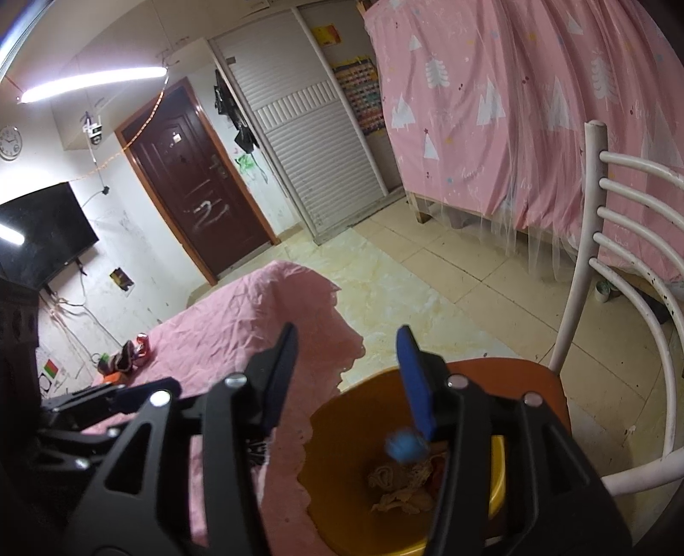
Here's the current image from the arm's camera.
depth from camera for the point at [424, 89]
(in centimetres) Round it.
That's 108 centimetres.
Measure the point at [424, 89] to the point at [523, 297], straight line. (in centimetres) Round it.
About 112 centimetres, straight-line.
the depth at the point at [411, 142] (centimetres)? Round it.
Roughly 137 centimetres from the viewpoint.
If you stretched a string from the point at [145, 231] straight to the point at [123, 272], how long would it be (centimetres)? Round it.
~75 centimetres
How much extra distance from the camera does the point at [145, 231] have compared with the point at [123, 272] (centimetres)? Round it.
By about 56 centimetres.
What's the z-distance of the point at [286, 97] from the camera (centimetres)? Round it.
About 164 centimetres.
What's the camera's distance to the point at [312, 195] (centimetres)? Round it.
Its depth is about 204 centimetres.
